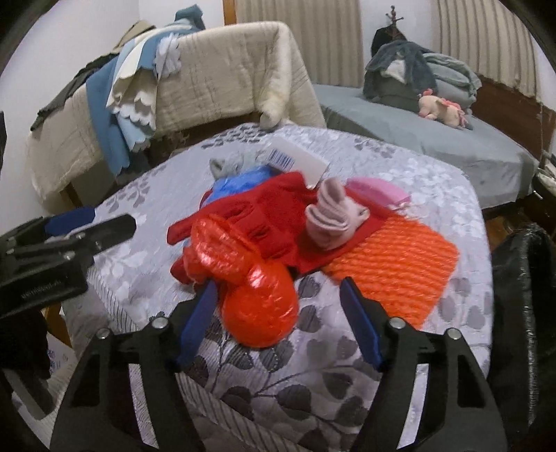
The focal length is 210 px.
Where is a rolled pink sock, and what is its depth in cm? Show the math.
Pixel: (330, 217)
Edges: (309, 236), (349, 197)
Size in pixels = sqrt((349 - 309)^2 + (236 - 197)^2) = 56 px
Real size: about 4.1 cm
Depth = focal length * real size / size in pixels = 210 * 4.1 / 56 = 15.4 cm
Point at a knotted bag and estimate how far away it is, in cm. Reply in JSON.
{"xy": [259, 295], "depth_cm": 11.5}
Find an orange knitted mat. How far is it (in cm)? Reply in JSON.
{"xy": [393, 264], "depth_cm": 14.5}
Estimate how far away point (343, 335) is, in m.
0.129
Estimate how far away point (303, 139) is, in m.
0.402
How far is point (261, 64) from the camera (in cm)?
43.0
